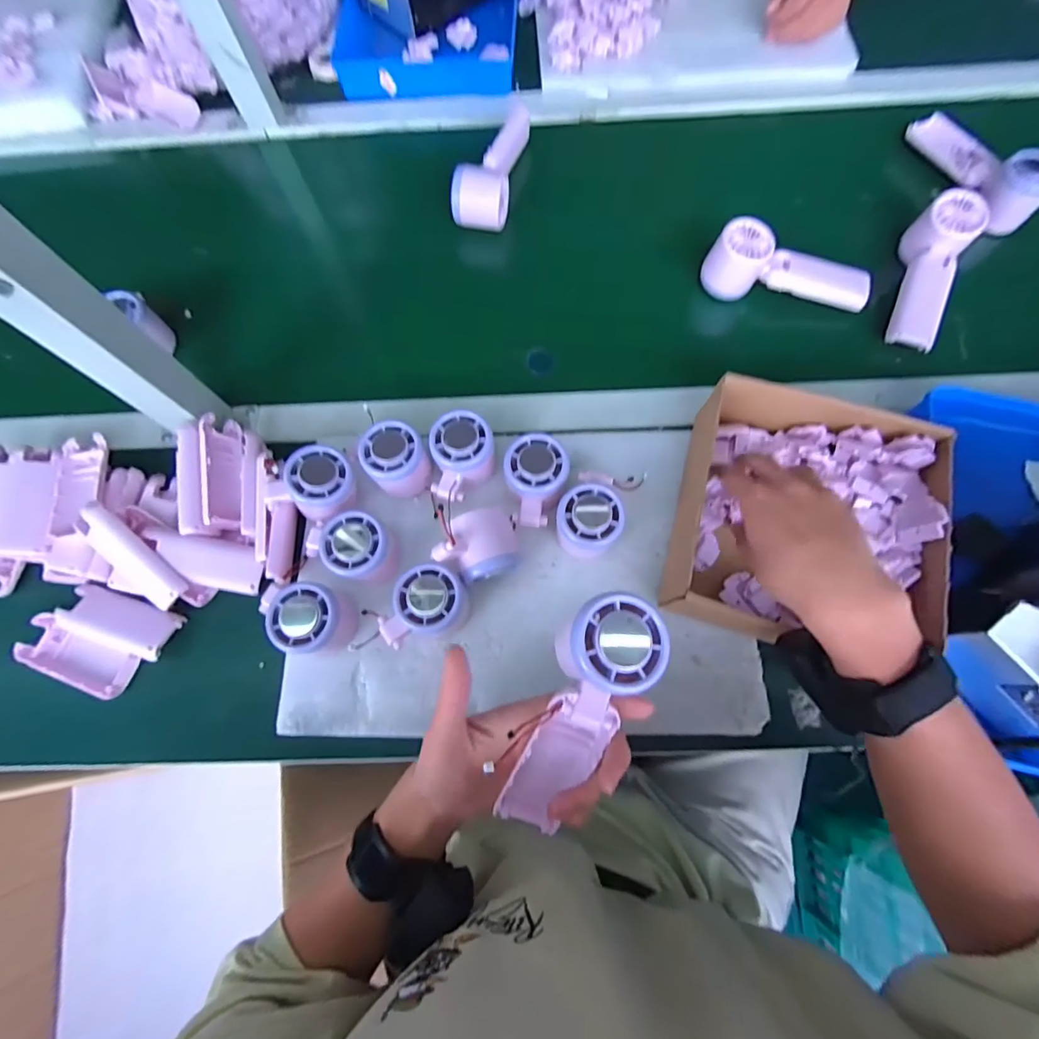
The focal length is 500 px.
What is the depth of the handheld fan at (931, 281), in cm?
51.7
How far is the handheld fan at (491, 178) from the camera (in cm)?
57.5
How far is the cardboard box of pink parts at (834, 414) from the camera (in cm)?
42.8
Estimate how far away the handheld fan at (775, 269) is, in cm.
51.9
